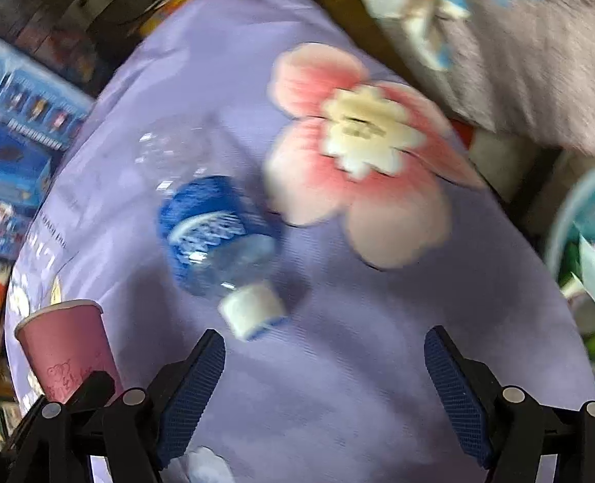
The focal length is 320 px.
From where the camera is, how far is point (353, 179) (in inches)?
7.03

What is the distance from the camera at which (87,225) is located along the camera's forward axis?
330 millimetres

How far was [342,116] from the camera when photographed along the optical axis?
0.173 metres

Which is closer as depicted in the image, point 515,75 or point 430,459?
point 430,459

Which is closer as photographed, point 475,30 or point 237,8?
point 237,8

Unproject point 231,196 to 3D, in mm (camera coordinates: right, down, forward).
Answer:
(-36, -25, 172)

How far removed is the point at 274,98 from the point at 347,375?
0.176 meters

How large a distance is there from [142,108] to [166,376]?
0.329m

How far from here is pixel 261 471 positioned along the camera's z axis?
16.4cm

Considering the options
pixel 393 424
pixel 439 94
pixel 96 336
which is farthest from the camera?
pixel 439 94

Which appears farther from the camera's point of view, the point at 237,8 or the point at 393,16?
the point at 393,16

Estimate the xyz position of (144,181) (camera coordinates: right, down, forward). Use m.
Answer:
(-0.157, -0.061, 0.291)

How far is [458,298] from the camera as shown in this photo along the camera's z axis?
0.137 m

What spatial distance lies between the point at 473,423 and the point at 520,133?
1.168 feet

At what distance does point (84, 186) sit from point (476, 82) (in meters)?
0.553

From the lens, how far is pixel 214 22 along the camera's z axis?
0.253m

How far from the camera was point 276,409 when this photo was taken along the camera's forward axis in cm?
17.1

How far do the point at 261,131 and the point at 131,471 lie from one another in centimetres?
20.5

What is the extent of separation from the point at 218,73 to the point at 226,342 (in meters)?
0.224

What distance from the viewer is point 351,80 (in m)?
0.182

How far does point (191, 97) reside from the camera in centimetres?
26.7

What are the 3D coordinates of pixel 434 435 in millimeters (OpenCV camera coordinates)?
(66, 97, 125)

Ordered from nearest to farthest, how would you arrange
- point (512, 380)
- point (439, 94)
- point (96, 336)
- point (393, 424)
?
point (512, 380), point (393, 424), point (96, 336), point (439, 94)
